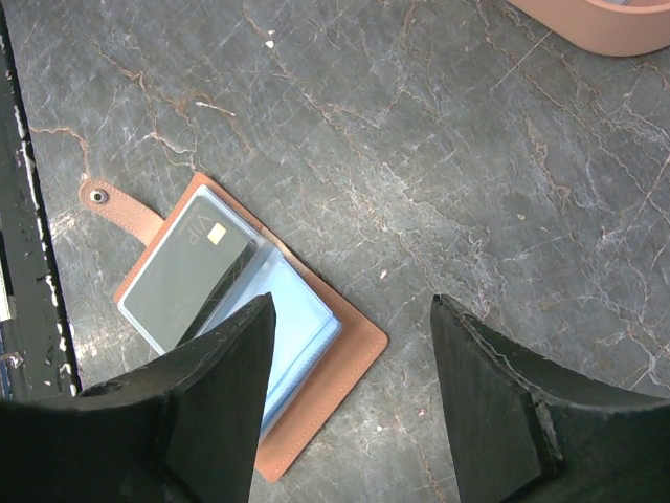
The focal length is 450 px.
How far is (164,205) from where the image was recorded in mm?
303

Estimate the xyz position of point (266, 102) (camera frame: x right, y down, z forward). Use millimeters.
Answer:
(-42, -92, 281)

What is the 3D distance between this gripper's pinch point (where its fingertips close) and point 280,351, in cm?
9.0

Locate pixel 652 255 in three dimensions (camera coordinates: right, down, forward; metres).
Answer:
(0.142, 0.002, 0.194)

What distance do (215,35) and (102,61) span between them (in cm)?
10.0

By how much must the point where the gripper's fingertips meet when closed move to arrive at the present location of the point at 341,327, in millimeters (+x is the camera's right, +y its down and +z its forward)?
(-2, 19, 70)

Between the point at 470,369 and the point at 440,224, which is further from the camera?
the point at 440,224

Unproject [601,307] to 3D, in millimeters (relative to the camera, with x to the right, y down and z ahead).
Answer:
(122, 26, 200)

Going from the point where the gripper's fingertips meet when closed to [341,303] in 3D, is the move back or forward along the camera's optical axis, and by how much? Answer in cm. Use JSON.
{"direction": "forward", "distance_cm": 9.6}

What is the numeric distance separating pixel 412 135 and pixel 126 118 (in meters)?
0.208

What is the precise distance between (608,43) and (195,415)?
0.226 m

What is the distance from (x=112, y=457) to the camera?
0.054 metres

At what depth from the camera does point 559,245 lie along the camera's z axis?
0.687 ft

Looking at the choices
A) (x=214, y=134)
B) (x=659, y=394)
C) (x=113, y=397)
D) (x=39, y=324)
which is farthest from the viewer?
(x=39, y=324)

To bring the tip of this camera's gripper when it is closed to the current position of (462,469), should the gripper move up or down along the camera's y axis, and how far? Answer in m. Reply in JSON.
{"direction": "down", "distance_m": 0.035}

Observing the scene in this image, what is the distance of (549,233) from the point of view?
0.212 meters

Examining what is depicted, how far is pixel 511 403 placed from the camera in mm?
72

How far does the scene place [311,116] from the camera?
0.268 m

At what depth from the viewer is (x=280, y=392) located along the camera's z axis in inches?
8.72

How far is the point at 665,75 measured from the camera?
0.200 metres

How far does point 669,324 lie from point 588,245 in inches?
1.85

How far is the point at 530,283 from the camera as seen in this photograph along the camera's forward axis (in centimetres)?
21.2

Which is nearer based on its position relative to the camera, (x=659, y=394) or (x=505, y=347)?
(x=505, y=347)

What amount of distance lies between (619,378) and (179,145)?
0.284 metres

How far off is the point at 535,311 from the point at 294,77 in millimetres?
191

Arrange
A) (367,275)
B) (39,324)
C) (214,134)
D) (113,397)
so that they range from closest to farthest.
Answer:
(113,397)
(367,275)
(214,134)
(39,324)
